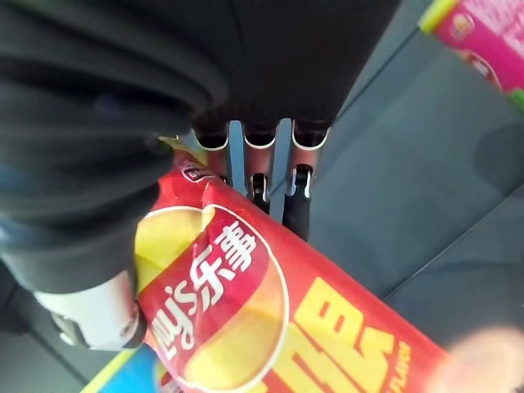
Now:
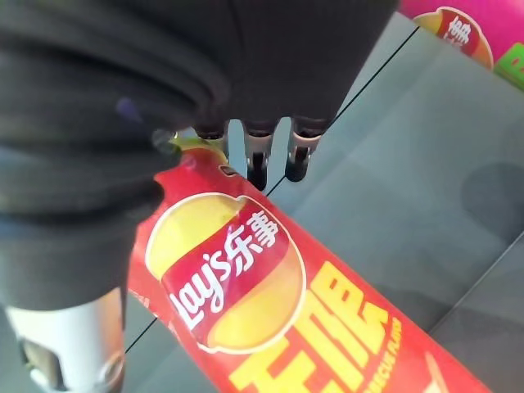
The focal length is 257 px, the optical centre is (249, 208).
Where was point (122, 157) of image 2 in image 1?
on the gripper
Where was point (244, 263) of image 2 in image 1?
moved
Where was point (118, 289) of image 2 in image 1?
on the gripper
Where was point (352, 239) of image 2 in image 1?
[379, 197]
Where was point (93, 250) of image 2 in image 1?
on the gripper
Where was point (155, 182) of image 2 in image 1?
on the gripper
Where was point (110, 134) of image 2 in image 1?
on the gripper
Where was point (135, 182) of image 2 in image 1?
on the gripper
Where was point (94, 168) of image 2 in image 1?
on the gripper
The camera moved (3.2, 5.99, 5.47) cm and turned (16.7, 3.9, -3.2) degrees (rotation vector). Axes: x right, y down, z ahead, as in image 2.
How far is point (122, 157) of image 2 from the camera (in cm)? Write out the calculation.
In image 1: it moves with the camera, so can't triangulate
Estimated depth ≈ 5.4 cm
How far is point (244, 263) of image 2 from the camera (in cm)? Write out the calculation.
In image 1: it moved, so can't triangulate
Estimated depth ≈ 8.6 cm
